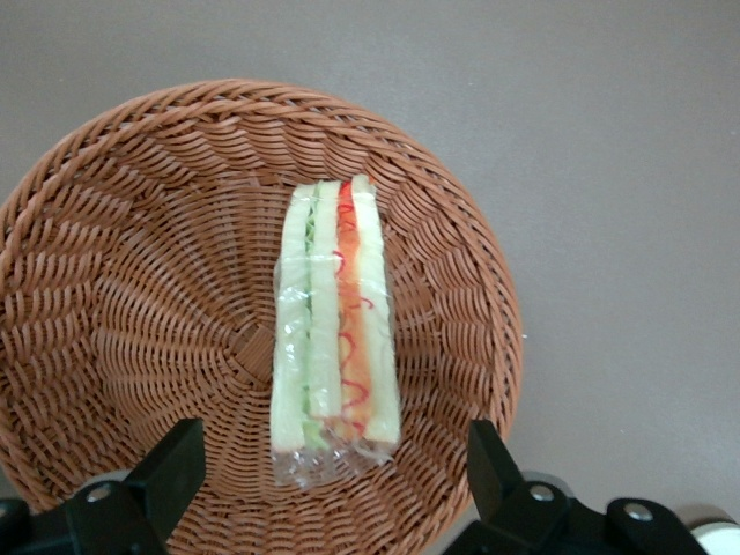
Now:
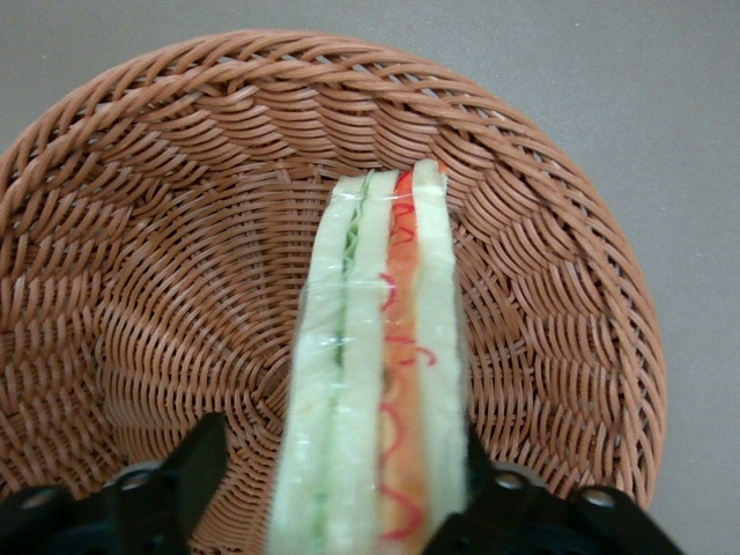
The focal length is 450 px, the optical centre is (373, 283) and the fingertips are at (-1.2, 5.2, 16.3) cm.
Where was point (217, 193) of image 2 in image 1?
[202, 193]
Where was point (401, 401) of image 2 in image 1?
[353, 329]
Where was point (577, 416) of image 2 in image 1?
[468, 363]
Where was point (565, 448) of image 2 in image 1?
[461, 387]
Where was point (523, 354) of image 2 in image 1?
[432, 320]
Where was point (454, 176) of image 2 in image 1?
[380, 186]
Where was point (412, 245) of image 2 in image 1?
[354, 232]
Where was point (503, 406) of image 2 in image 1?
[418, 361]
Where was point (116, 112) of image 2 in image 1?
[135, 130]
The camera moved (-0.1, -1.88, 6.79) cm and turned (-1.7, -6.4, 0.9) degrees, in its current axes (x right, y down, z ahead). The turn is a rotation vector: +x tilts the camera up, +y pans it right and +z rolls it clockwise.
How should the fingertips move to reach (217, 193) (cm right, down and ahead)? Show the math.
In image 1: (202, 193)
Lens distortion: small
With the camera's turn undone = (202, 193) rotated by (1.7, 6.4, -0.9) degrees = (255, 185)
Shift in x = 255 - 217 = 38 px
Pixels from centre = 255 - 373 = -118 px
Depth = (focal length * move right - pixels from centre * move ahead) / shift = (450 * (-0.1) - (-118) * 6.79) / 38 = (-45 - (-801.22)) / 38 = 756.22 / 38 = 19.9 cm
Right of the camera = (x - centre x) * depth / focal length = (217 - 373) * 19.9 / 450 = -6.9 cm
Down from the camera = (y - centre y) * depth / focal length = (193 - 283) * 19.9 / 450 = -4.0 cm
Offset = (right, down, depth) - fingertips = (-6.9, -4.0, 19.9) - (-1.2, 5.2, 16.3) = (-5.7, -9.2, 3.6) cm
Between the fingers? no
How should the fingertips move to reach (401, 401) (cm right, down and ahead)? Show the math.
In image 1: (353, 329)
Lens distortion: small
With the camera's turn undone = (353, 329) rotated by (1.7, 6.4, -0.9) degrees = (404, 315)
Shift in y = 315 - 401 = -86 px
Pixels from centre = 315 - 283 = 32 px
Depth = (focal length * move down - pixels from centre * move ahead) / shift = (450 * (-1.88) - 32 * 6.79) / (-86) = (-846 - 217.28) / (-86) = -1063.28 / (-86) = 12.4 cm
Right of the camera = (x - centre x) * depth / focal length = (401 - 373) * 12.4 / 450 = 0.8 cm
Down from the camera = (y - centre y) * depth / focal length = (401 - 283) * 12.4 / 450 = 3.3 cm
Offset = (right, down, depth) - fingertips = (0.8, 3.3, 12.4) - (-1.2, 5.2, 16.3) = (2.0, -1.9, -3.9) cm
Between the fingers? no
